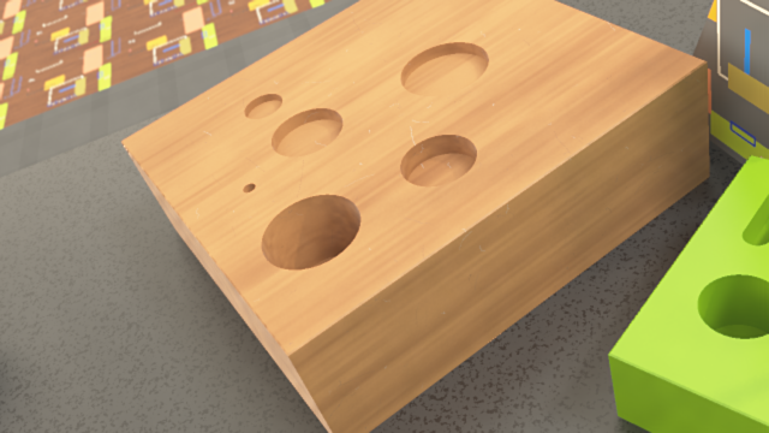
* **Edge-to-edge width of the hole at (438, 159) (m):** 0.03
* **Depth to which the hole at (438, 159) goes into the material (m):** 0.01
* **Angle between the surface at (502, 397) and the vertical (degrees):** 90
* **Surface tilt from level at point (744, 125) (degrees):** 90
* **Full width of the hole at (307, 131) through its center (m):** 0.03
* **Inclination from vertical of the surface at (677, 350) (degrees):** 90
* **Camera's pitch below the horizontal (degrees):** 41
